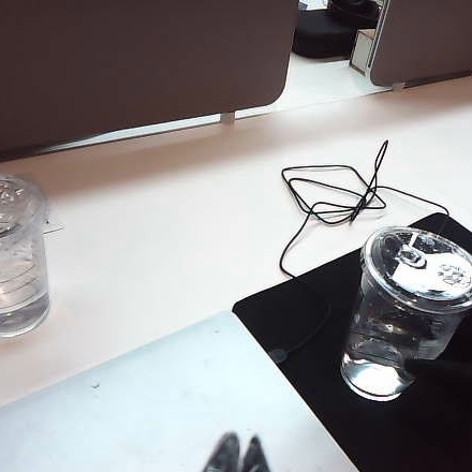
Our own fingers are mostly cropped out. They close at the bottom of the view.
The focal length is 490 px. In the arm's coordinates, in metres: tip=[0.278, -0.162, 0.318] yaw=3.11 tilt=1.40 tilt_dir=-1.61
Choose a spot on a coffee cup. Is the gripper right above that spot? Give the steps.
Coffee cup: at (411, 312)
Going straight down, the gripper lands: below the picture
Gap right in the picture ≈ 0.110 m
Gap up in the picture ≈ 0.199 m
Picture right, in the arm's axes = (cos(yaw), sin(yaw)) = (cos(3.11), sin(3.11)) = (-1.000, 0.032)
Picture up, in the arm's axes = (-sin(yaw), cos(yaw)) = (-0.032, -1.000)
Move = gap right * picture right + gap up * picture up = 0.110 * (-1.000, 0.032) + 0.199 * (-0.032, -1.000) = (-0.116, -0.195) m
Target = tip + move = (0.278, -0.162) + (-0.116, -0.195) = (0.162, -0.357) m
Distance to move = sqrt((-0.116)^2 + (-0.195)^2) = 0.227 m
Lined up (within 0.02 m)? 0.227 >= 0.02, so no
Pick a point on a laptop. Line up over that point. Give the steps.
Laptop: at (98, 419)
Going straight down, the gripper lands: below the picture
Gap right in the picture ≈ -0.113 m
Gap up in the picture ≈ 0.165 m
Picture right, in the arm's axes = (cos(yaw), sin(yaw)) = (cos(3.11), sin(3.11)) = (-1.000, 0.032)
Picture up, in the arm's axes = (-sin(yaw), cos(yaw)) = (-0.032, -1.000)
Move = gap right * picture right + gap up * picture up = -0.113 * (-1.000, 0.032) + 0.165 * (-0.032, -1.000) = (0.108, -0.169) m
Target = tip + move = (0.278, -0.162) + (0.108, -0.169) = (0.386, -0.331) m
Distance to move = sqrt(0.108^2 + (-0.169)^2) = 0.201 m
Lined up to begin with (within 0.02 m)? 0.201 >= 0.02, so no
